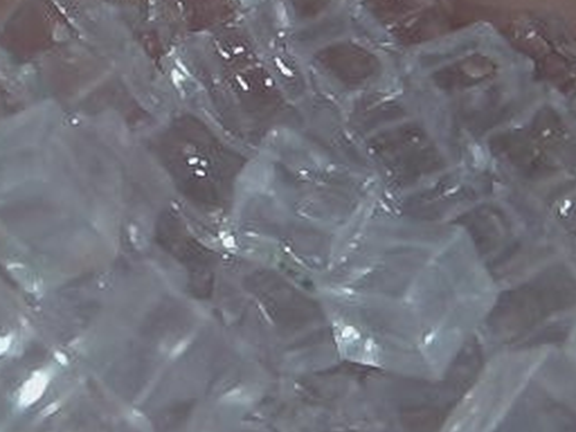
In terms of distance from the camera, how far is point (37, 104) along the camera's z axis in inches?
8.12

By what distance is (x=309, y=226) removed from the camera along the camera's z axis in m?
0.21

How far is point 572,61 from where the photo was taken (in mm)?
253

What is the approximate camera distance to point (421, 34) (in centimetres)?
26.1

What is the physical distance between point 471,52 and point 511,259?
52mm

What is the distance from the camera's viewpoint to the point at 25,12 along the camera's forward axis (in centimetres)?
22.3

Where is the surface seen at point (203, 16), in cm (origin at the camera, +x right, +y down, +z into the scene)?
(-2.0, -4.7, 24.4)

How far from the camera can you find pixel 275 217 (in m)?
0.21

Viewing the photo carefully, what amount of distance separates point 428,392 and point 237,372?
0.138ft

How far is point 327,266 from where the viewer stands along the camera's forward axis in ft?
0.69

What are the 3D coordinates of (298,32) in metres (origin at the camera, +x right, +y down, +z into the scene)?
(0.002, -0.042, 0.240)

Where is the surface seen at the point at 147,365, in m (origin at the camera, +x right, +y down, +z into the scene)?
(-0.023, 0.024, 0.170)

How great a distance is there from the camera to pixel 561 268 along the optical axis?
21.7cm

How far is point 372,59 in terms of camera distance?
244mm

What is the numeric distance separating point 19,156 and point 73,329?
35 millimetres
